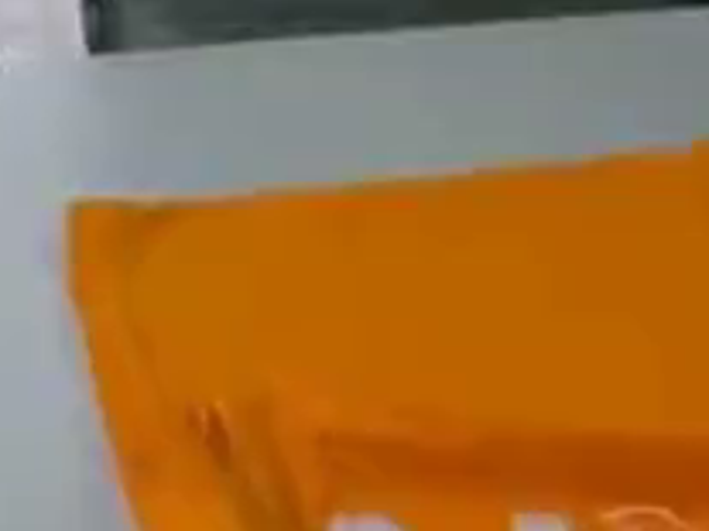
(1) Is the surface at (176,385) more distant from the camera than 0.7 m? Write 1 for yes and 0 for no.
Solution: 0
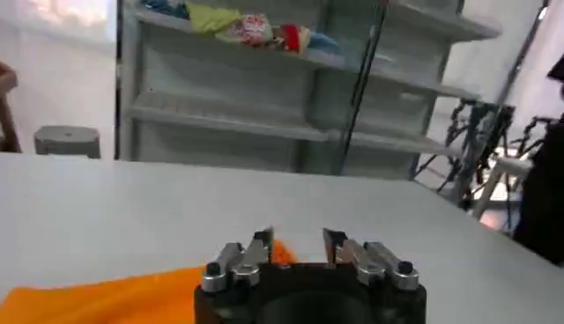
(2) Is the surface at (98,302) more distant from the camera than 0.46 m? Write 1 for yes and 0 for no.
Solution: 0
